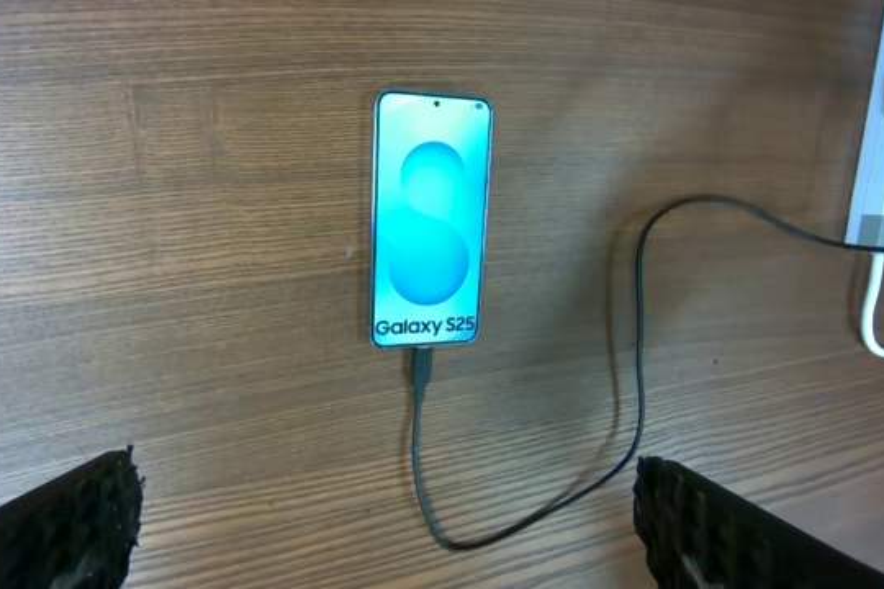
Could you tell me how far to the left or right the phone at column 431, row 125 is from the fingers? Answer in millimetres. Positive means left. -19
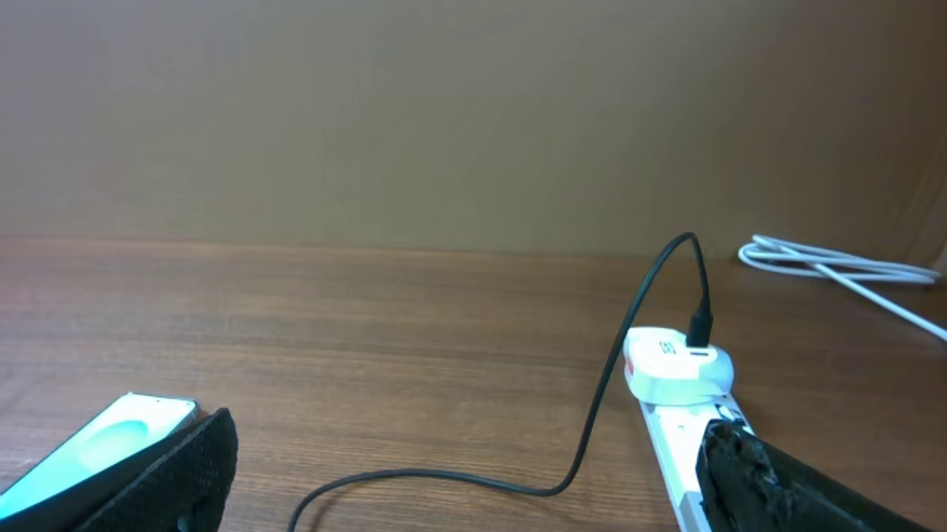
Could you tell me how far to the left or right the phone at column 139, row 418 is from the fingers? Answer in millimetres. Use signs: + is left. +240
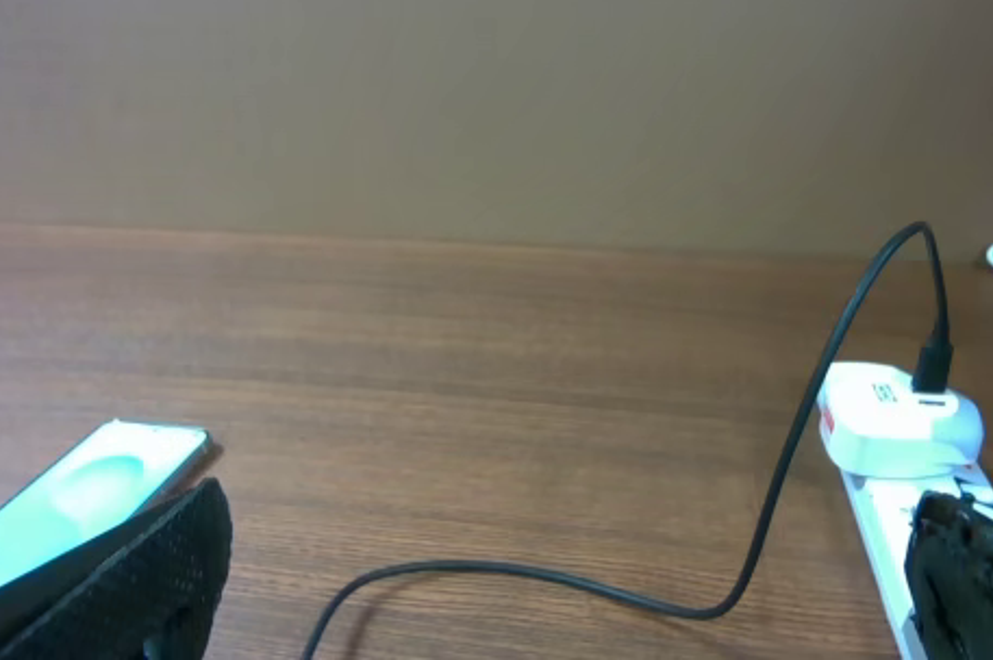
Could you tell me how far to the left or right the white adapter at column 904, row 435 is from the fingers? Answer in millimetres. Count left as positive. -153
